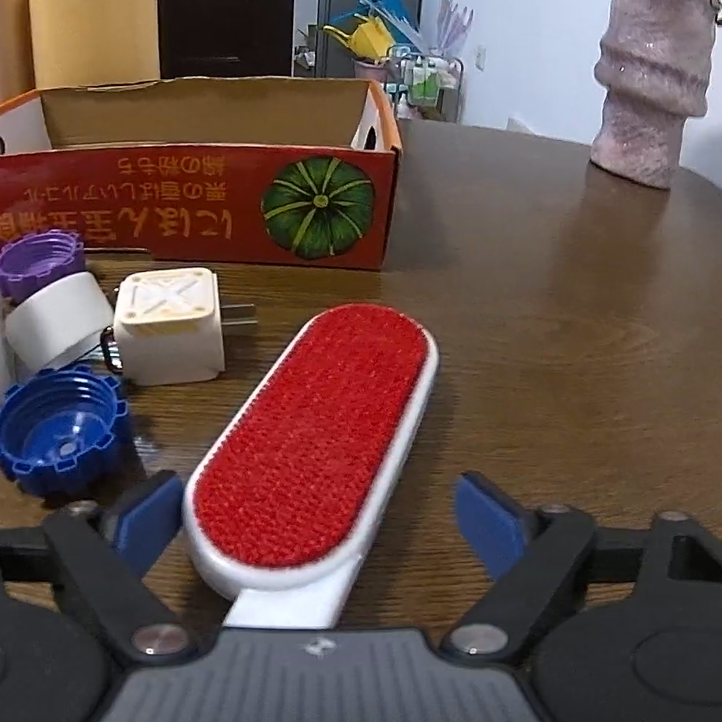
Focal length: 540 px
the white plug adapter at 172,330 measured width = 0.042 meters
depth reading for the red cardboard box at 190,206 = 0.273 meters
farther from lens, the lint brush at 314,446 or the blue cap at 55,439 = the blue cap
